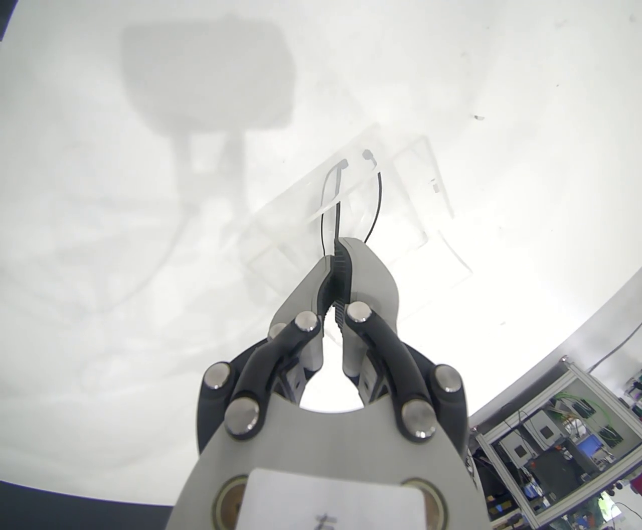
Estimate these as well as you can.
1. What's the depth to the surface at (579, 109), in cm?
About 15.5 cm
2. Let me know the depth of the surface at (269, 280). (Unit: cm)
About 15.9 cm
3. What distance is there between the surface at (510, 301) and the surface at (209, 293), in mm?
About 286 mm
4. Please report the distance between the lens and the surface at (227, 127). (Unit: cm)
About 10.9 cm
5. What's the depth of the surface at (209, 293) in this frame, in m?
About 0.152 m
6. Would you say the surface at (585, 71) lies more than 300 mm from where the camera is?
No
